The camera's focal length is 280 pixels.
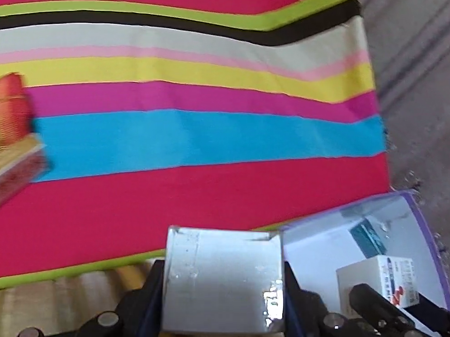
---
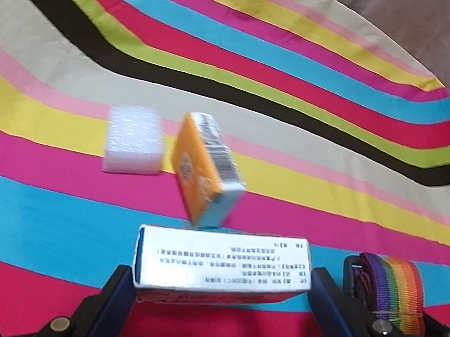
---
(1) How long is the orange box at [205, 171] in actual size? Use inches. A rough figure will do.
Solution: Roughly 3 in
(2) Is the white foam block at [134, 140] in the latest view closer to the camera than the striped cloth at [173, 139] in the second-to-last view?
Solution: Yes
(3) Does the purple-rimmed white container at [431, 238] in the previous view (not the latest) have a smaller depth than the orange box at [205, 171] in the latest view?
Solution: No
